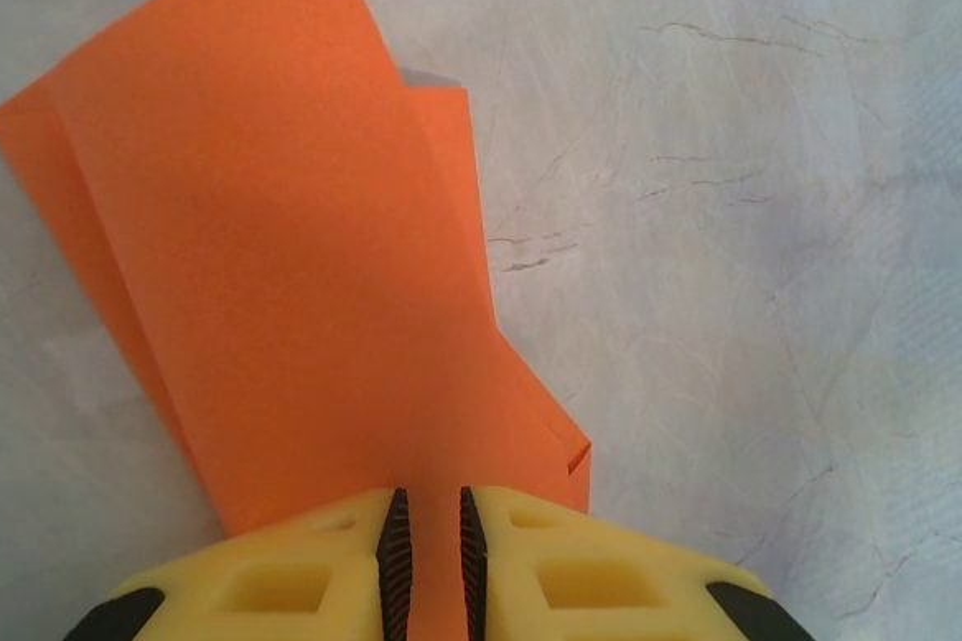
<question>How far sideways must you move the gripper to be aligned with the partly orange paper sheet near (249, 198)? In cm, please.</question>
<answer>For the partly orange paper sheet near (249, 198): 2.1cm left.</answer>
